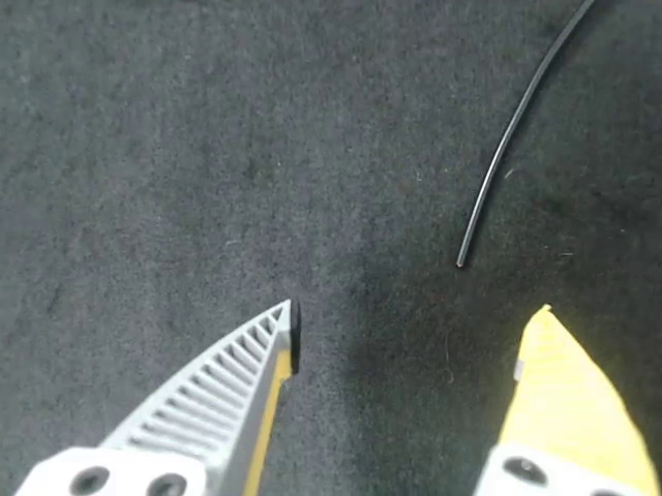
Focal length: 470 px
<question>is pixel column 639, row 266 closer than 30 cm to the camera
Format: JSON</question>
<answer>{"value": true}</answer>
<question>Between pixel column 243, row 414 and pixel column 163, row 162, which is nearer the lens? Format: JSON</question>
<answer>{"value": "pixel column 243, row 414"}</answer>
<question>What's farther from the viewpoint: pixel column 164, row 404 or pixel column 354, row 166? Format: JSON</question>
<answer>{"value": "pixel column 354, row 166"}</answer>
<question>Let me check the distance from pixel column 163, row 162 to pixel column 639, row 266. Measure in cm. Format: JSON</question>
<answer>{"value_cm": 15.6}</answer>
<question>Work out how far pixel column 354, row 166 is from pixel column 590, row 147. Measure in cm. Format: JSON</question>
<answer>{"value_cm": 7.3}</answer>
